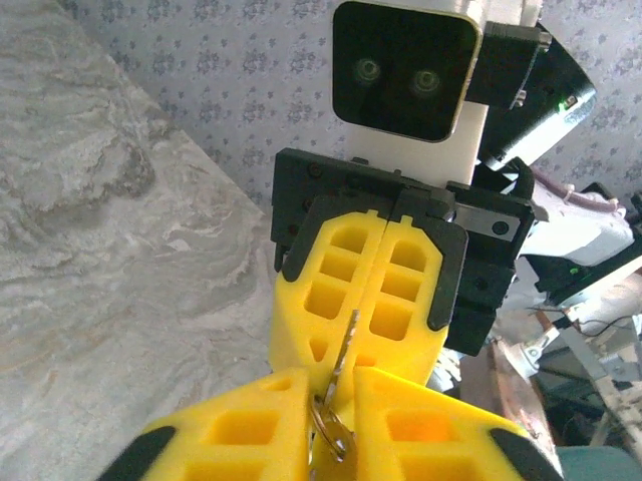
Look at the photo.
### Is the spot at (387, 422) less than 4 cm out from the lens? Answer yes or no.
no

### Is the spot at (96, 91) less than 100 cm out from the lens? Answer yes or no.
yes

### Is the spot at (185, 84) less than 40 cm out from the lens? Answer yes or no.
no

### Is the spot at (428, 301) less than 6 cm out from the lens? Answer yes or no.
no

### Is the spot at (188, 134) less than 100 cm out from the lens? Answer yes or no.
yes

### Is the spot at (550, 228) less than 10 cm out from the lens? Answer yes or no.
no

